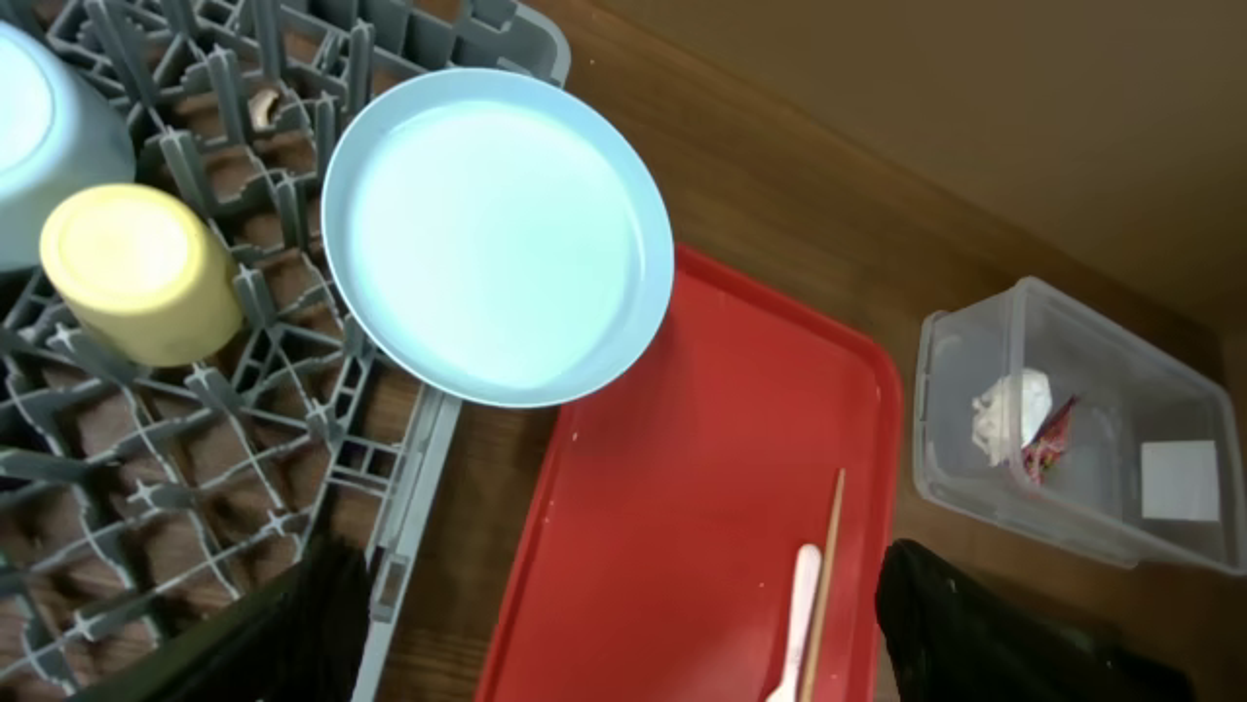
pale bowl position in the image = (39,135)
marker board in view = no
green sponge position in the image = green sponge not found
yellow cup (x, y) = (135,273)
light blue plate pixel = (495,233)
